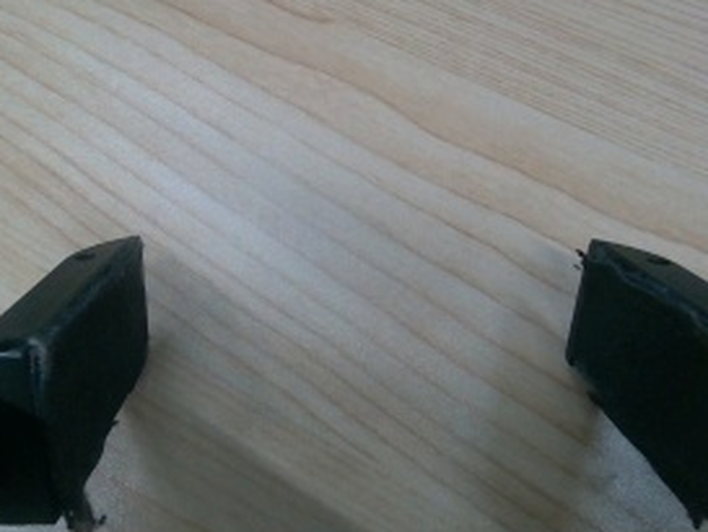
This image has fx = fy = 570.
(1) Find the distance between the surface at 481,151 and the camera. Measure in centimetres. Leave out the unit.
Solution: 15.7
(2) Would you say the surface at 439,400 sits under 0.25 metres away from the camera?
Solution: Yes
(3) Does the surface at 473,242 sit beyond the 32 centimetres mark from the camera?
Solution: No
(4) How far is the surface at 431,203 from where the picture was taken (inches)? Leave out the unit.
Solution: 5.9
